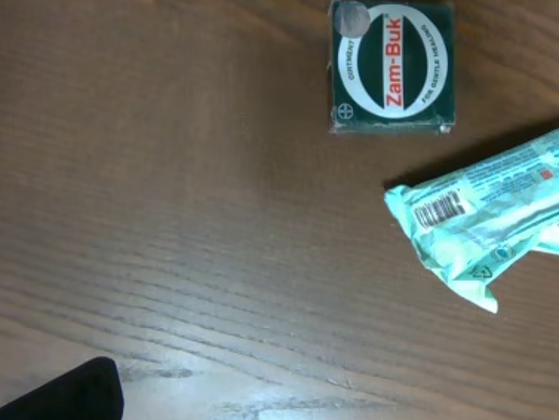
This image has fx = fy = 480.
(1) In this photo, which way should my eyes move to go from the green packet at (531, 201) to the barcode at (445, 208), left or right?
Solution: left
(2) Does a leftward nudge carry the green Zam-Buk box at (393, 36) away from the centre or toward the centre of the image?
Solution: toward the centre
(3) If I want a cropped picture showing the green packet at (531, 201) without the barcode at (445, 208), should I cut from the right or left side?
Solution: left
